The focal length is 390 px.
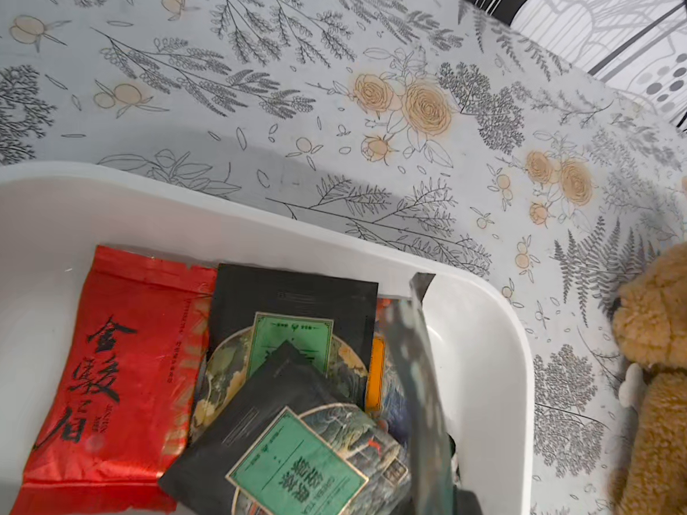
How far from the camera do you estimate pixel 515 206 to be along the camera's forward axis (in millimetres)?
292

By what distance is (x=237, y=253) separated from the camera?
20.1 cm

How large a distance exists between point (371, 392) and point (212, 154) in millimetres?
151

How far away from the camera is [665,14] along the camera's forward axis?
11.64 inches

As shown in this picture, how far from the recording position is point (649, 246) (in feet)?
1.074

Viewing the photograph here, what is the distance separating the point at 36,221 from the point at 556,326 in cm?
30.2

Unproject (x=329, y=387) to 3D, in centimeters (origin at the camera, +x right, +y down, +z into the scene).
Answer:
(-0.5, 5.8, 18.8)

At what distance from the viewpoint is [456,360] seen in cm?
23.5

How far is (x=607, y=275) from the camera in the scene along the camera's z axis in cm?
30.1

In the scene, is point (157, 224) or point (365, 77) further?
point (365, 77)

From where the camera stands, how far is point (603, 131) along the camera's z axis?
34.4 cm

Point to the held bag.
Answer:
[415, 360]

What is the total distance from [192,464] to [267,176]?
145mm

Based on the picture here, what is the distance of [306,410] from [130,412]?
73 mm

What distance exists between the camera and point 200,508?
180 millimetres

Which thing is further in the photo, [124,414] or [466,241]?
[466,241]

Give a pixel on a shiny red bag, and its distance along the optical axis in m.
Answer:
(109, 383), 0.191 m

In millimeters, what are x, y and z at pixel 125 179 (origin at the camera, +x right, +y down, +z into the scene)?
(-76, -25, 166)

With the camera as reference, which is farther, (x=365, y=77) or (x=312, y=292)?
(x=365, y=77)
